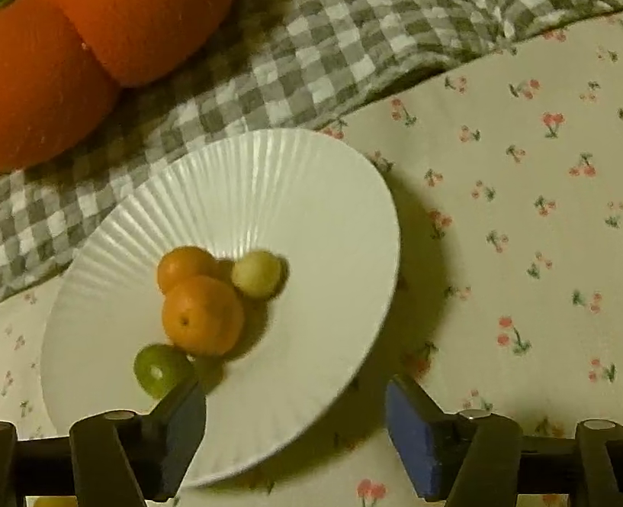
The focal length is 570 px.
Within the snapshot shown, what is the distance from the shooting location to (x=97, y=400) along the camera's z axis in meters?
0.28

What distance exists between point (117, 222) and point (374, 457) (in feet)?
0.72

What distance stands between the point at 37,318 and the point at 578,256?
358 mm

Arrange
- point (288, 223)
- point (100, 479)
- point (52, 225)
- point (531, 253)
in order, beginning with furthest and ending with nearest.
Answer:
point (52, 225), point (288, 223), point (531, 253), point (100, 479)

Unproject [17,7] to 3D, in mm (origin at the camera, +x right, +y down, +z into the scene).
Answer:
(-217, -183, 355)

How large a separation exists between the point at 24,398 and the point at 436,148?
306 millimetres

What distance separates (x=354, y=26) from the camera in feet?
1.20

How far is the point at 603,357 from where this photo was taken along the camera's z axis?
0.21m

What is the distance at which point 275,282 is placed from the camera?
11.64 inches

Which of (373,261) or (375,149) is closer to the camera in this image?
(373,261)

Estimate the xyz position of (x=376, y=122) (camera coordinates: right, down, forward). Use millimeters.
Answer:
(38, -77, 330)

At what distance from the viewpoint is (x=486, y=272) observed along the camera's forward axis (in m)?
0.26

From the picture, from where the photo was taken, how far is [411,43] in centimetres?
32.9

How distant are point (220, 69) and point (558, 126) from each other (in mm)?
230

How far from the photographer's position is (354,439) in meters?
0.24

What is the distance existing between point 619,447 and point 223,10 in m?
0.36

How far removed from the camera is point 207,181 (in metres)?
0.34

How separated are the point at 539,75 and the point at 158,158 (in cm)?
25.3

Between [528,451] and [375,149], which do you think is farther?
[375,149]

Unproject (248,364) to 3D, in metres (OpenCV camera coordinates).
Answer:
(-0.031, 0.055, 0.281)

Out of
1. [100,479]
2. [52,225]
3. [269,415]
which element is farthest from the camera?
[52,225]

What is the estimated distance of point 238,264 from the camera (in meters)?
0.30
